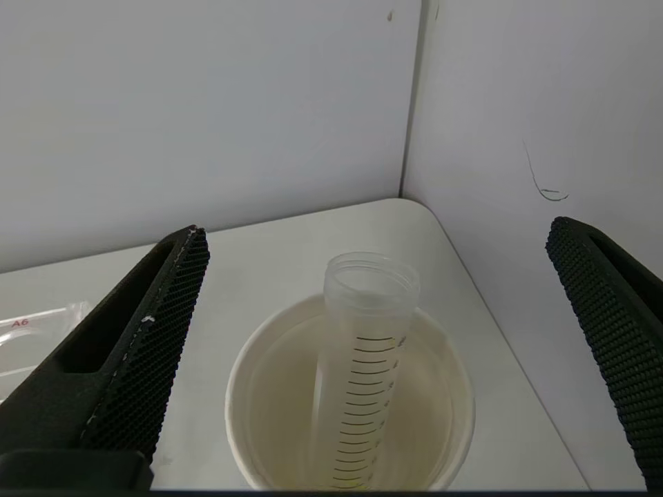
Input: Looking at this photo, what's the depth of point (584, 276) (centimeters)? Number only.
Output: 10.5
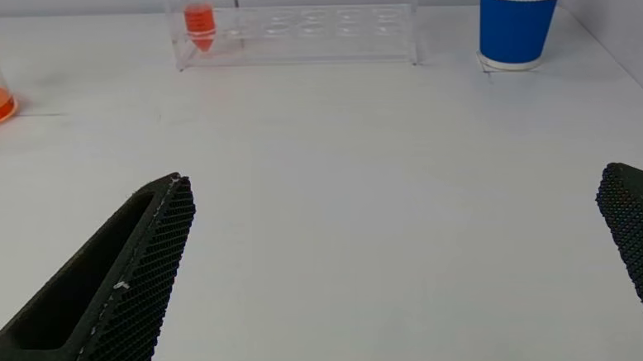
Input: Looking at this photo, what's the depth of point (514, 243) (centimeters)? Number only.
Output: 31.2
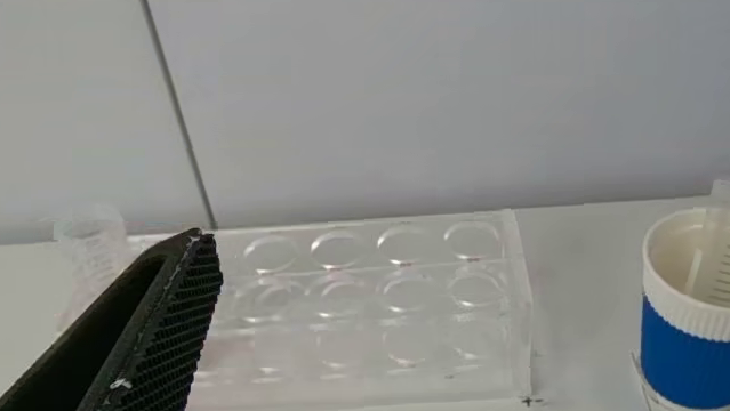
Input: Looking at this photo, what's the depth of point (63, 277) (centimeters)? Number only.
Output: 52.6
